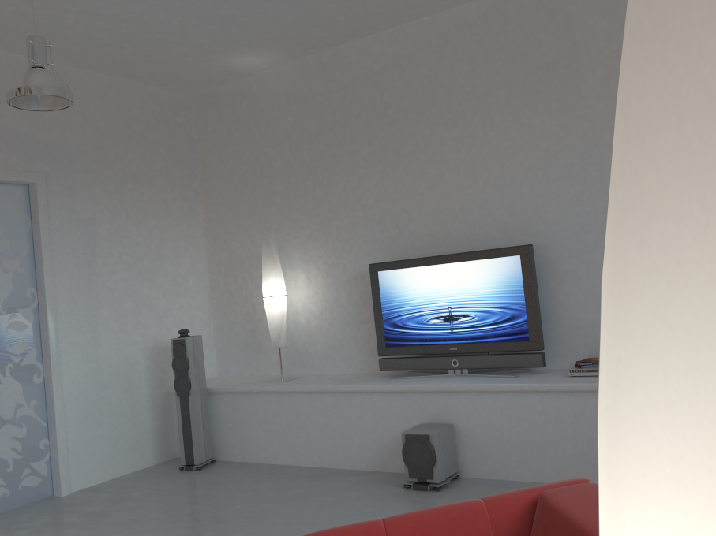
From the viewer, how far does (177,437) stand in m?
6.47

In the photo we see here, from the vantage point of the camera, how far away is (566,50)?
499 centimetres

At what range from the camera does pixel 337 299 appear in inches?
243

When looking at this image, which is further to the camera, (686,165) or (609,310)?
(609,310)

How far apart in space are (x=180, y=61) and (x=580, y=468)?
180 inches

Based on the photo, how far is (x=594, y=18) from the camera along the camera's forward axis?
487 centimetres

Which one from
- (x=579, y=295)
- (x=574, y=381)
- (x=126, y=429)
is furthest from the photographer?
(x=126, y=429)

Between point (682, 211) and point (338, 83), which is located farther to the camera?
point (338, 83)

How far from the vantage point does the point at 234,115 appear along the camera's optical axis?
6.77 meters

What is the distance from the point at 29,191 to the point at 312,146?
7.75 feet

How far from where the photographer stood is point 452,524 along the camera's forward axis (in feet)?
6.69

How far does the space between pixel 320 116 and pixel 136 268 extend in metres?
2.14

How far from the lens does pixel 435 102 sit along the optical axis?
557cm

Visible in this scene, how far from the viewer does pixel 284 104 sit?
6424 mm

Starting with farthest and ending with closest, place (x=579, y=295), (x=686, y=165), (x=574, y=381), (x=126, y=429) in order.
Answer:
(x=126, y=429)
(x=579, y=295)
(x=574, y=381)
(x=686, y=165)

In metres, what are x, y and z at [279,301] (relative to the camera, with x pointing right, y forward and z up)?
(-0.68, 6.09, -0.29)

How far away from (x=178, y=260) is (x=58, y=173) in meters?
1.42

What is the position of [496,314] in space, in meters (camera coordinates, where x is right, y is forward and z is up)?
(1.01, 5.09, -0.34)

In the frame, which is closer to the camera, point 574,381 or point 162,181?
point 574,381

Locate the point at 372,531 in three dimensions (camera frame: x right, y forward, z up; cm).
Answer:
(4, 203, -76)

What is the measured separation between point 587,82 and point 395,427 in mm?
2845

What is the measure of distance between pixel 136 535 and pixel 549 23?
14.6 feet

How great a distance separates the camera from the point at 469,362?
5.22 meters
